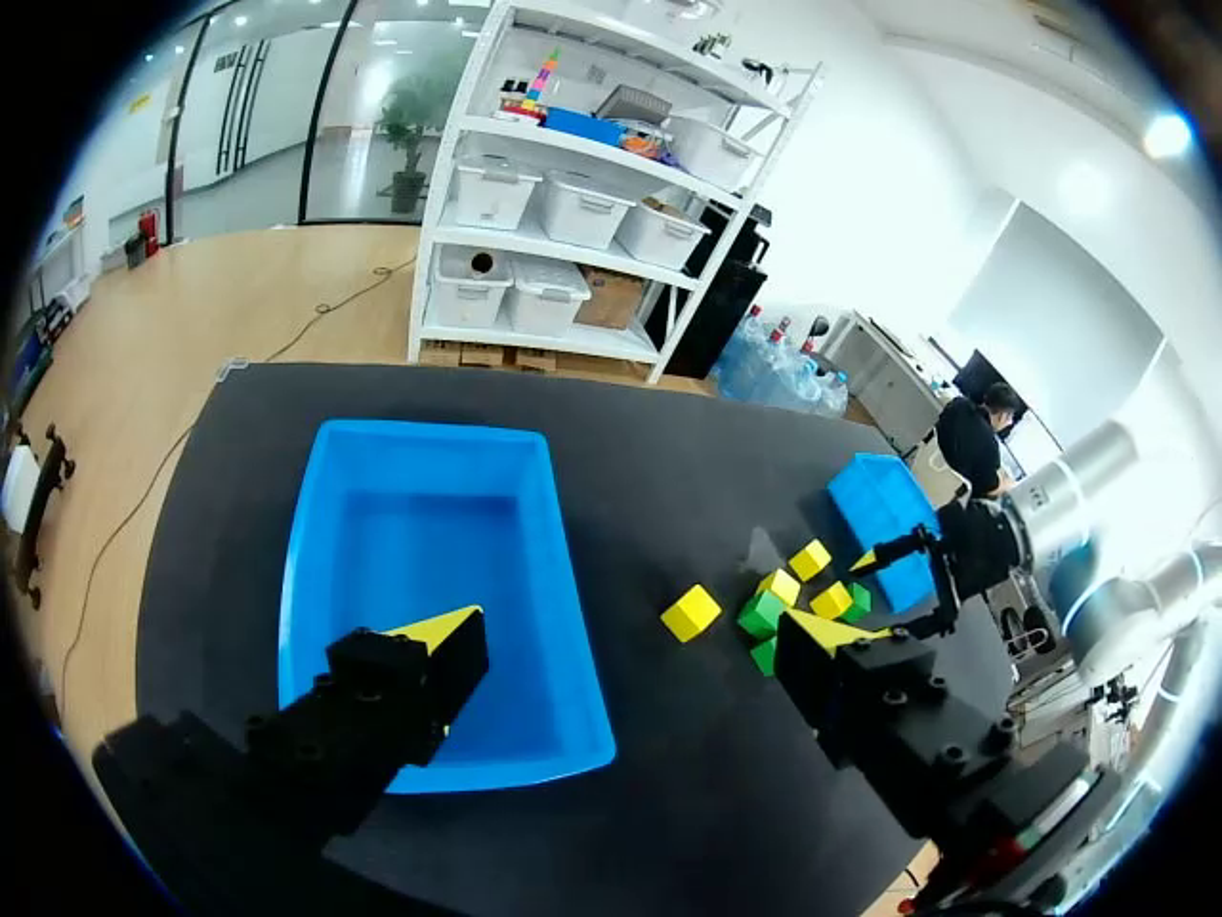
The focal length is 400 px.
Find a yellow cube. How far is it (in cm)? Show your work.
Pixel: (694, 612)
Edge pixels: (671, 632), (711, 596)
Size in the image = √((711 − 671)² + (632 − 596)²) = 54 px
True size ≈ 4.2 cm
Distance from the camera = focal length × true size ÷ size in the image = 400 × 4.2 ÷ 54 = 31.1 cm
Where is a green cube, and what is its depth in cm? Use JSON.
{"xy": [760, 612], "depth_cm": 31.6}
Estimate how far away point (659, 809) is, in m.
0.201
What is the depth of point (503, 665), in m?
0.236
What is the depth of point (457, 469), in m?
0.282
